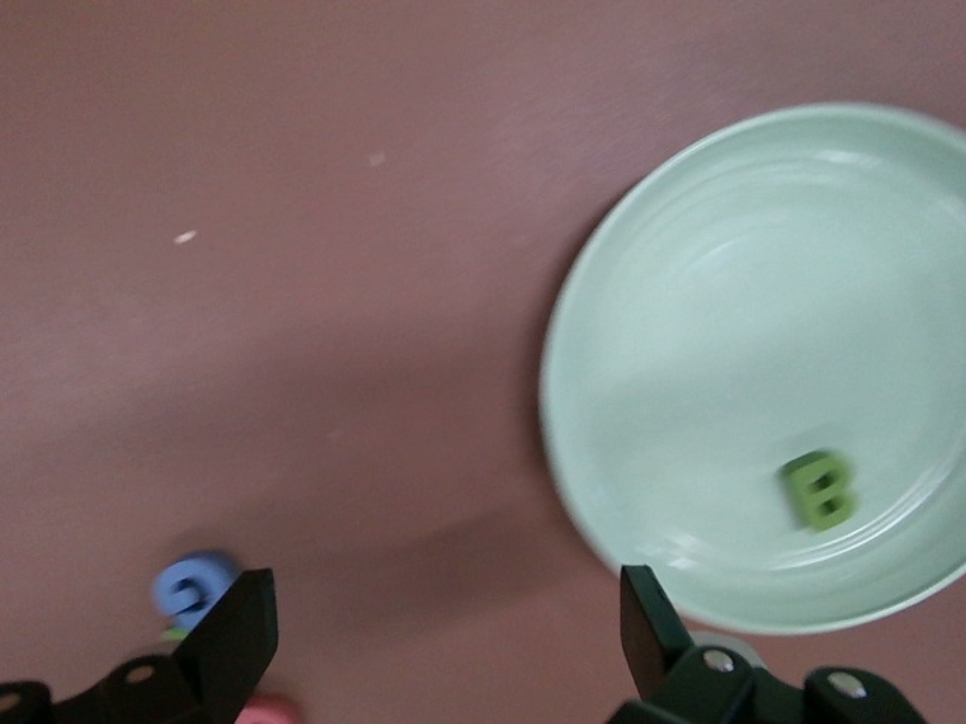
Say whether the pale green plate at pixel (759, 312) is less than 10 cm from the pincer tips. No.
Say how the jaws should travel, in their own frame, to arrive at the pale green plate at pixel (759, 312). Right by 12.1 cm, up by 7.2 cm and forward by 7.6 cm.
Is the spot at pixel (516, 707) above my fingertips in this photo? No.
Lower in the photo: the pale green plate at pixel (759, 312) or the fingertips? The fingertips.
